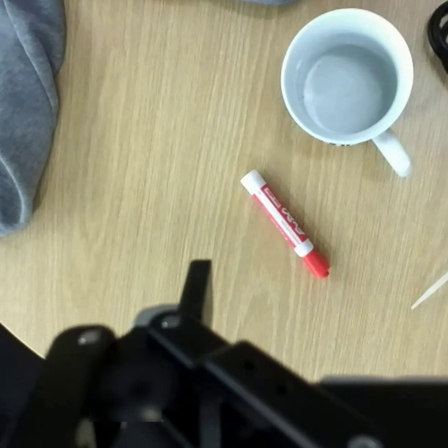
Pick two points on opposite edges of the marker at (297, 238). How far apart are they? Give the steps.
True size: about 12.1 cm
Endpoints: (247, 174), (327, 276)
Size in the image = sqrt((327 - 247)^2 + (276 - 174)^2) = 130 px
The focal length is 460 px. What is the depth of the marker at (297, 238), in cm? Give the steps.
Depth = focal length * true size / size in the image = 460 * 12.1 / 130 = 42.8 cm
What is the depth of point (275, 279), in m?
0.453
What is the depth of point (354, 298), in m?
0.439
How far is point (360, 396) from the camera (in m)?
0.092
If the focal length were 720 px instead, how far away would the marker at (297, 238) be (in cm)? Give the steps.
Depth = focal length * true size / size in the image = 720 * 12.1 / 130 = 67.0 cm
